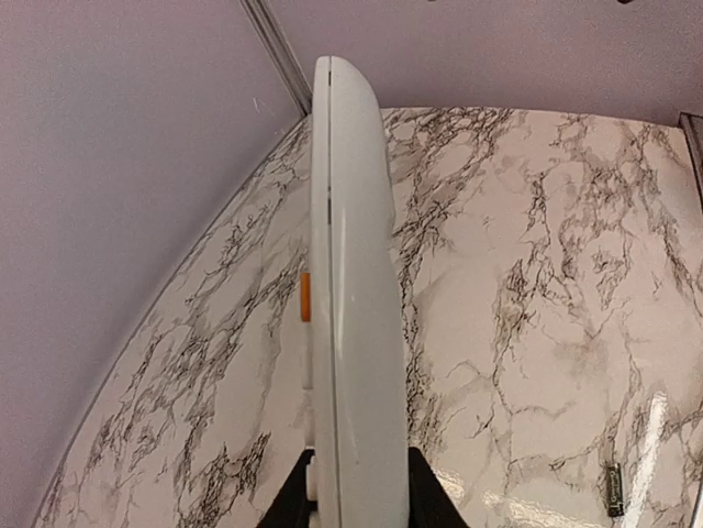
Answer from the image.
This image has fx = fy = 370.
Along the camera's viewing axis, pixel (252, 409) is 0.359 m out.
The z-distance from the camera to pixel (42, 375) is 0.405 m.
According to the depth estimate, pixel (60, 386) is 0.432 m from the camera.
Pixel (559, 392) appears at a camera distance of 0.266 m.
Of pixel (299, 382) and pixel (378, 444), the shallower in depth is pixel (378, 444).
